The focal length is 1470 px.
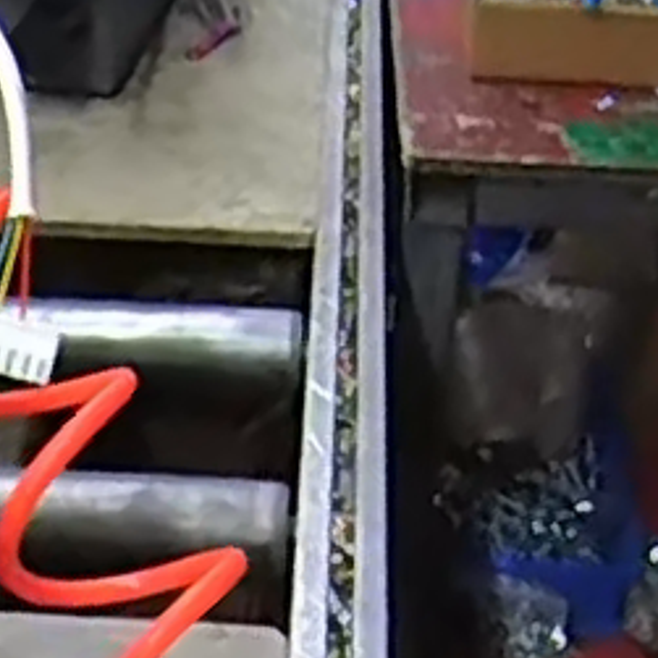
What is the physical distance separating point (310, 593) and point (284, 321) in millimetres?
226

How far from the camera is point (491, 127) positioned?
2.969 feet

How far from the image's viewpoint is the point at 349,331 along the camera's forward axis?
0.775m

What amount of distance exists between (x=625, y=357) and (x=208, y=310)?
2.125ft

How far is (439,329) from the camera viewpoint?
0.981 metres

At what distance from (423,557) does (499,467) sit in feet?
0.401

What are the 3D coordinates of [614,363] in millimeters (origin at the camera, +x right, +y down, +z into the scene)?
(265, 32, 1378)

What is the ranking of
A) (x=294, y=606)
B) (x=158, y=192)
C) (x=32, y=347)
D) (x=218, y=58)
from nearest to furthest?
(x=32, y=347) < (x=294, y=606) < (x=158, y=192) < (x=218, y=58)

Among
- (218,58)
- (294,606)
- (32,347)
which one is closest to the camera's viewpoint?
(32,347)

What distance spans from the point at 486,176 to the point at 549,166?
3.7 cm

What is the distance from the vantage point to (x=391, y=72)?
1.004 meters

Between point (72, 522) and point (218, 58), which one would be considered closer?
point (72, 522)

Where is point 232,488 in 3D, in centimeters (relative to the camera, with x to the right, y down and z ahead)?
(-4.6, 7.5, 68.8)

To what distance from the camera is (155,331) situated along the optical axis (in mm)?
801

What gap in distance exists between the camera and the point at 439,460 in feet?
4.239

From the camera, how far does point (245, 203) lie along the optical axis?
34.62 inches

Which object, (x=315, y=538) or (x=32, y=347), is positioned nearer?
(x=32, y=347)

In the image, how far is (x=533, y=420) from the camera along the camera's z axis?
1.249 m

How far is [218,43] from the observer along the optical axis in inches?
40.73

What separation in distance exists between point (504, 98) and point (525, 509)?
1.445 feet

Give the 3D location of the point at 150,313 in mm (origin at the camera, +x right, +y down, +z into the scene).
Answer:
(-98, -9, 805)

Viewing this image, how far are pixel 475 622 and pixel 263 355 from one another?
50.1cm
